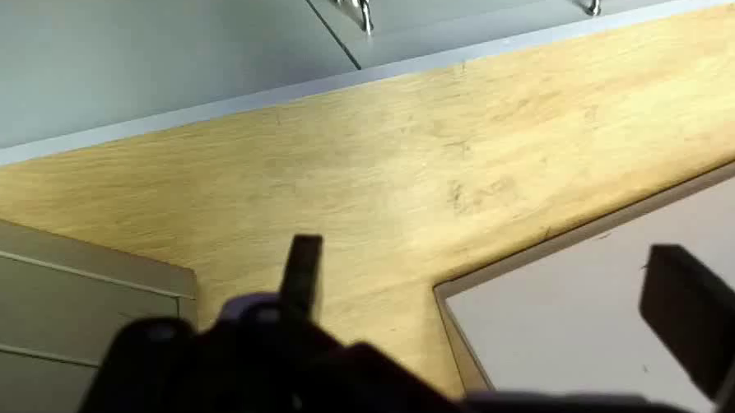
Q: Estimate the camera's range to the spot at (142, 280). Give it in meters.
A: 0.459 meters
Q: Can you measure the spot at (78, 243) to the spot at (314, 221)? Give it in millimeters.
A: 187 millimeters
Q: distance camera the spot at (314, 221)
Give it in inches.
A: 20.5 inches
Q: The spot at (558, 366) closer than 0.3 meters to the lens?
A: nope
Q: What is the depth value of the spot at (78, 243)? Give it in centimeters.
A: 46.4 centimeters
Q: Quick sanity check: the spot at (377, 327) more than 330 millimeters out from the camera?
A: yep
